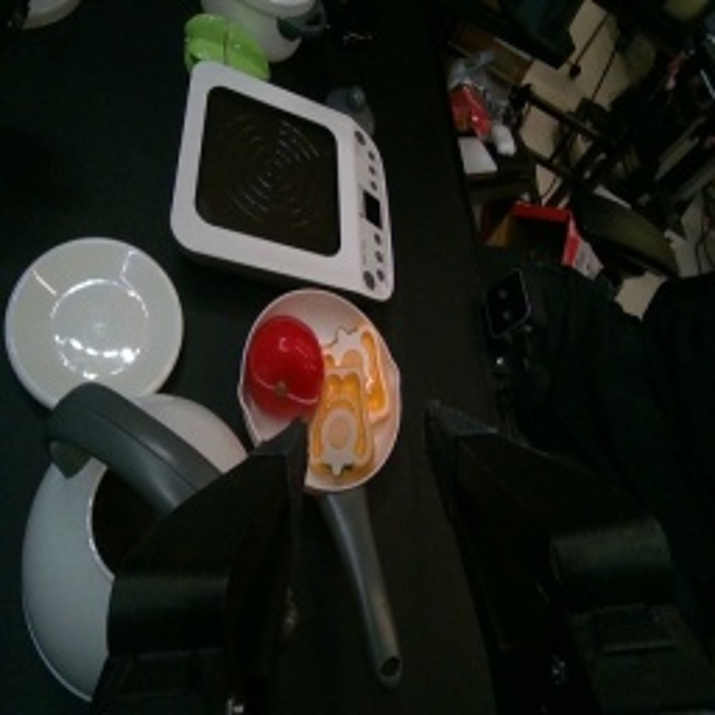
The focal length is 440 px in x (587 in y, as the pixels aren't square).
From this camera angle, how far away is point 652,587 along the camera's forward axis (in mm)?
72

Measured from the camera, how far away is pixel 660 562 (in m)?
0.07

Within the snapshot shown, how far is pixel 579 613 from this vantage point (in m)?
0.07

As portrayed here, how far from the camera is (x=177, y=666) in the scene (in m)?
0.07

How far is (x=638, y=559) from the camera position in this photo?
2.86 inches

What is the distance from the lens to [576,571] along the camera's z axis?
72mm

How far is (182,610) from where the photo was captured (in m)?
0.07

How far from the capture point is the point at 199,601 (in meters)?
0.07
